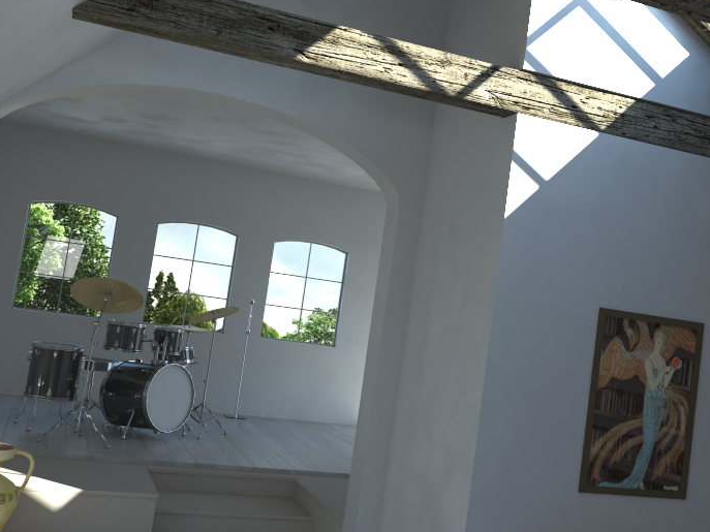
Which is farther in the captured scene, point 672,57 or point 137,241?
point 137,241

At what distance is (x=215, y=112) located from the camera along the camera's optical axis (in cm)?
807

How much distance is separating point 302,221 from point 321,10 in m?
5.41

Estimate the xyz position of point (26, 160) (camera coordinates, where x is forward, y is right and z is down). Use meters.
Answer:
(10.36, -3.62, -1.17)

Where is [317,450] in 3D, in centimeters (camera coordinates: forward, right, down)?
(899, -36, 179)

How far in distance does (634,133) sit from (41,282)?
24.2 feet

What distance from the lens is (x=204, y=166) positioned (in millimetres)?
10936

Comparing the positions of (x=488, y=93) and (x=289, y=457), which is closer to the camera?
(x=488, y=93)

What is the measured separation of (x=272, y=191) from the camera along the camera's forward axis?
1118 centimetres

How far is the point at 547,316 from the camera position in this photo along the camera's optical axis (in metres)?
5.07

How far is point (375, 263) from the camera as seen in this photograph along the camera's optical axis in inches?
455

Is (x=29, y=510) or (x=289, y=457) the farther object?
(x=289, y=457)

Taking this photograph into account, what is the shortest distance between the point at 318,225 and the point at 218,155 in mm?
1576

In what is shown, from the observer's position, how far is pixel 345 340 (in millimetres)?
11439

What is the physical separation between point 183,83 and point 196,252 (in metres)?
5.41

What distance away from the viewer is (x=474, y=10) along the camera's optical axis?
5851mm

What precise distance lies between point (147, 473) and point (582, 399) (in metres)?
3.51

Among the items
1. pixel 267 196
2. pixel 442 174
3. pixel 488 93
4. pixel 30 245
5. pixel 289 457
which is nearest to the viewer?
pixel 488 93

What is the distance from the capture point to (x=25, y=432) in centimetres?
799

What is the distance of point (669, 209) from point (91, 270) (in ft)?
23.7

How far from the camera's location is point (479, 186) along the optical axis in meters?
5.39

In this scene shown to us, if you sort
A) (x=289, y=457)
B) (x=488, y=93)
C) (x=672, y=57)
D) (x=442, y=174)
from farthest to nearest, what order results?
(x=289, y=457), (x=442, y=174), (x=672, y=57), (x=488, y=93)

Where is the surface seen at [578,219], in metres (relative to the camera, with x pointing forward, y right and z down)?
(5.14, 1.27, -0.26)
